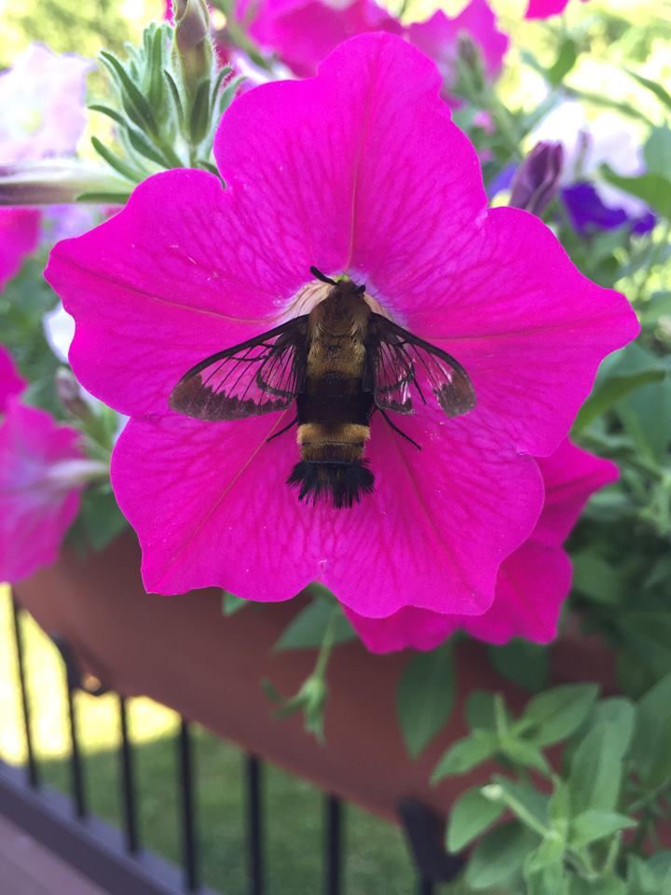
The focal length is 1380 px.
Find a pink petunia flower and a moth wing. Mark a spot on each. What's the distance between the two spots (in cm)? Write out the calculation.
Pink petunia flower: pixel (256, 276), depth ≈ 19.4 cm
Moth wing: pixel (246, 377), depth ≈ 19.6 cm
Gap across the image ≈ 1.4 cm
Depth gap = 19.6 - 19.4 = 0.2 cm
Distance = √(gap across the image² + depth gap²) = √(1.4² + 0.2²) = 1.4 cm
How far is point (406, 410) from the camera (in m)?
0.195
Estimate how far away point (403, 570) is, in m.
0.202
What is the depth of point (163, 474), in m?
0.198
